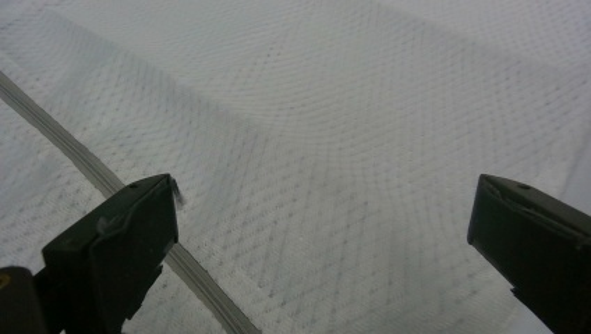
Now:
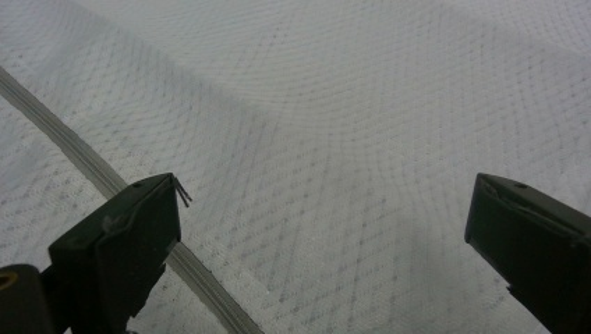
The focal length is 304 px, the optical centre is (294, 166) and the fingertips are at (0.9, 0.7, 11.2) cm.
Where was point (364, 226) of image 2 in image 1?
[347, 226]
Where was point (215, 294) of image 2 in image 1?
[210, 291]
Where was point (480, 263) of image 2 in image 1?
[456, 260]
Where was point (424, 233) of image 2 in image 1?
[403, 232]
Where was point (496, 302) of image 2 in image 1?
[469, 295]
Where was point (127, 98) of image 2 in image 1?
[133, 114]
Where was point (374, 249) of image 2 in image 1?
[356, 248]
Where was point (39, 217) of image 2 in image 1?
[52, 223]
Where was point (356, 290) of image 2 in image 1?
[338, 285]
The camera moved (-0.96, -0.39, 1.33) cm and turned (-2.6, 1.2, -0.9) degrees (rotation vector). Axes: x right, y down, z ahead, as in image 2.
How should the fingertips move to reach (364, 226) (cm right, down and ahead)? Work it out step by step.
Same point in image 1: (347, 226)
Lens distortion: small
With the camera's turn undone = (347, 226) rotated by (2.6, -1.2, 0.9) degrees = (339, 212)
Shift in x = 339 - 364 = -25 px
Pixels from centre = 339 - 294 = 45 px
Depth = (focal length · move right - pixels from centre · move ahead) / shift = (304 · (-0.96) - 45 · 1.33) / (-25) = (-291.84 - 59.85) / (-25) = -351.69 / (-25) = 14.1 cm
Right of the camera = (x - centre x) · depth / focal length = (364 - 294) · 14.1 / 304 = 3.2 cm
Down from the camera = (y - centre y) · depth / focal length = (226 - 166) · 14.1 / 304 = 2.8 cm
Offset = (right, down, depth) - fingertips = (3.2, 2.8, 14.1) - (0.9, 0.7, 11.2) = (2.3, 2.1, 2.9) cm
Between the fingers? no
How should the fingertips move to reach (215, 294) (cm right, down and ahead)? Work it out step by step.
Same point in image 1: (210, 291)
Lens distortion: small
With the camera's turn undone = (210, 291) rotated by (2.6, -1.2, 0.9) degrees = (203, 274)
Shift in y = 274 - 294 = -20 px
Pixels from centre = 274 - 166 = 108 px
Depth = (focal length · move down - pixels from centre · move ahead) / shift = (304 · (-0.39) - 108 · 1.33) / (-20) = (-118.56 - 143.64) / (-20) = -262.2 / (-20) = 13.1 cm
Right of the camera = (x - centre x) · depth / focal length = (215 - 294) · 13.1 / 304 = -3.4 cm
Down from the camera = (y - centre y) · depth / focal length = (294 - 166) · 13.1 / 304 = 5.5 cm
Offset = (right, down, depth) - fingertips = (-3.4, 5.5, 13.1) - (0.9, 0.7, 11.2) = (-4.3, 4.8, 1.9) cm
Between the fingers? no
